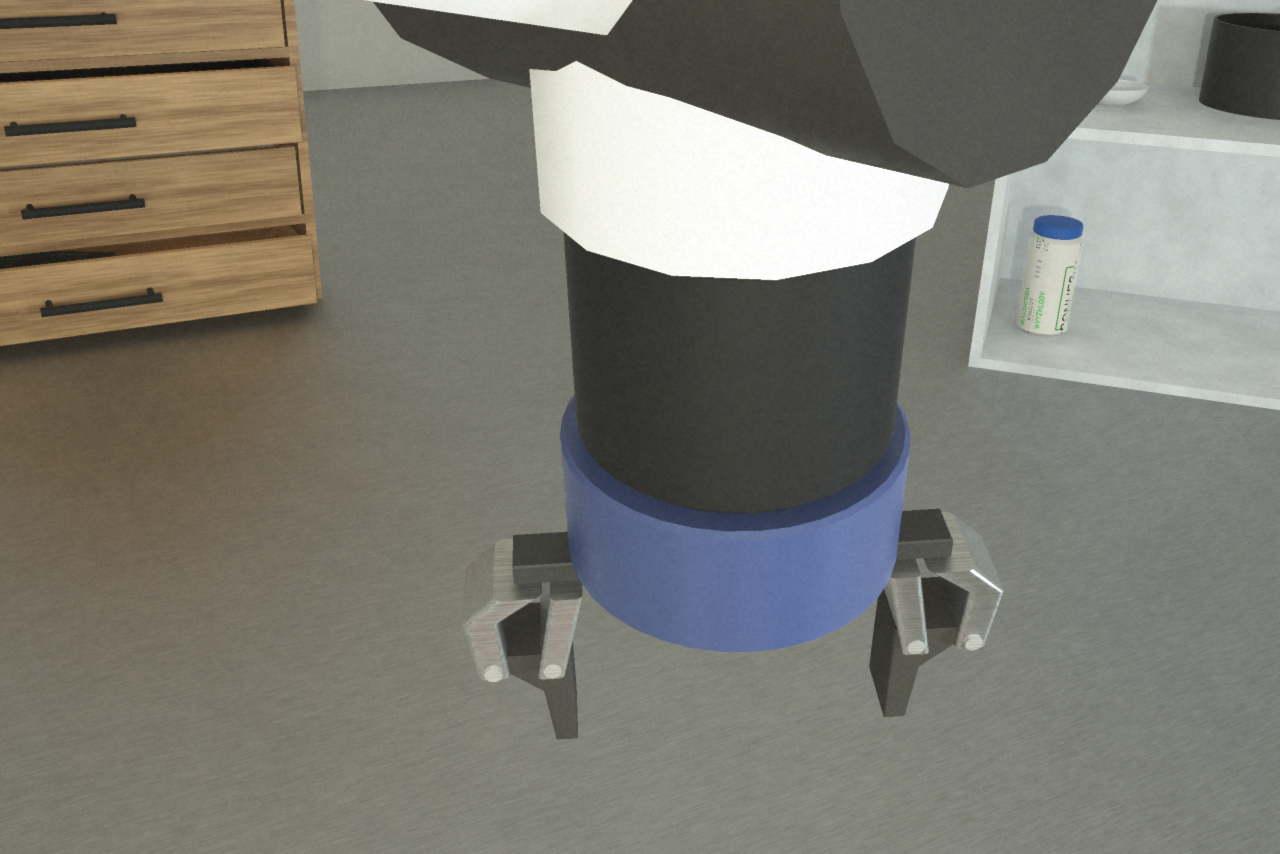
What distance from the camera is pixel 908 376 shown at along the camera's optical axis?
4.841 feet

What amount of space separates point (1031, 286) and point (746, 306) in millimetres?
1400

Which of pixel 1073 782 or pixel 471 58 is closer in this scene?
pixel 471 58

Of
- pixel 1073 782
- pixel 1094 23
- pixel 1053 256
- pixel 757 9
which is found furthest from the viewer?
pixel 1053 256

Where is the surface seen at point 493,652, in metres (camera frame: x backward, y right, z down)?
(-0.316, -0.037, 0.057)

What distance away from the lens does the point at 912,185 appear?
227 mm

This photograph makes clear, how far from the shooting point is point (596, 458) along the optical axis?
0.904 feet

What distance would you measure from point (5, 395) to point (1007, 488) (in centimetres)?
107.1

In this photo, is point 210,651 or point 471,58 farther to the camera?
point 210,651

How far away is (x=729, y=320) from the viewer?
234mm

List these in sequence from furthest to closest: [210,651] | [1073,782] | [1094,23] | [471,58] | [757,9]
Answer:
[210,651] > [1073,782] > [471,58] > [1094,23] > [757,9]

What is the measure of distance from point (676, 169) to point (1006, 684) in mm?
819

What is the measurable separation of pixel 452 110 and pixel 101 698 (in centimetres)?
205.2

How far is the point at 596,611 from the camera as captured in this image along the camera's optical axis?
3.360ft

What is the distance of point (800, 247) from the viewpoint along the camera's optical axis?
221 millimetres

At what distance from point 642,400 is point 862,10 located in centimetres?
10.7

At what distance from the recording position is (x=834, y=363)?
0.245m

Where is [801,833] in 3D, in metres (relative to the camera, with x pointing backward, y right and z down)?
(-0.803, 0.103, 0.260)

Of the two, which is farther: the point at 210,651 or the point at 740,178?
the point at 210,651

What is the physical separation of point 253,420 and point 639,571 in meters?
1.135

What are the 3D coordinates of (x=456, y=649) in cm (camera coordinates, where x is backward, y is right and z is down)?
(-97.3, -14.2, 17.3)

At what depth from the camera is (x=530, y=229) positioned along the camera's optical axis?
6.469ft

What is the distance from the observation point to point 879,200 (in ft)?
0.725
